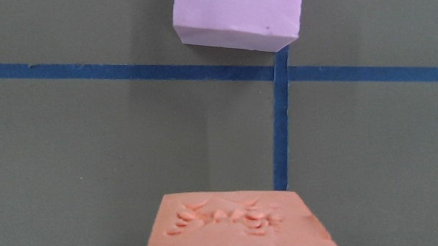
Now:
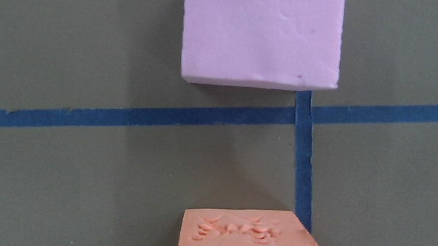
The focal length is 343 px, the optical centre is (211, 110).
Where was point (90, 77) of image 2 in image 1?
[99, 38]
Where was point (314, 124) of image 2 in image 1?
[290, 81]
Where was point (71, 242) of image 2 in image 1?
[81, 178]
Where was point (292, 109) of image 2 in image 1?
[271, 68]
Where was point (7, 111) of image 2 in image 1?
[28, 65]
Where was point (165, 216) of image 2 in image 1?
[161, 157]
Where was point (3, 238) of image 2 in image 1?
[24, 173]
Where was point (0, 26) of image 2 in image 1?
out of view
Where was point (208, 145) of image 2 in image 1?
[198, 97]
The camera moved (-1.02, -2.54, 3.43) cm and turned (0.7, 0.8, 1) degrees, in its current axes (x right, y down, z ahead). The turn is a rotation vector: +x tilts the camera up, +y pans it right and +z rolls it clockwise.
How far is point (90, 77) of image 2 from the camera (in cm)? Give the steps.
Same point in image 1: (99, 38)
Lens distortion: small
Corrected for the turn = (99, 38) rotated by (-0.7, -0.8, -1) degrees = (93, 44)
Shift in y = 44 - 77 = -33 px
Pixels from centre = 44 - 110 = -66 px
Depth = (focal length * move down - pixels from centre * move ahead) / shift = (343 * (-2.54) - (-66) * 3.43) / (-33) = (-871.22 - (-226.38)) / (-33) = -644.84 / (-33) = 19.5 cm
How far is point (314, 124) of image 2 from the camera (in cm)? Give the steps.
Same point in image 1: (290, 81)
Lens distortion: small
Corrected for the turn = (290, 81) rotated by (-0.7, -0.8, -1) degrees = (284, 84)
Shift in y = 84 - 124 = -40 px
Pixels from centre = 84 - 110 = -26 px
Depth = (focal length * move down - pixels from centre * move ahead) / shift = (343 * (-2.54) - (-26) * 3.43) / (-40) = (-871.22 - (-89.18)) / (-40) = -782.04 / (-40) = 19.6 cm
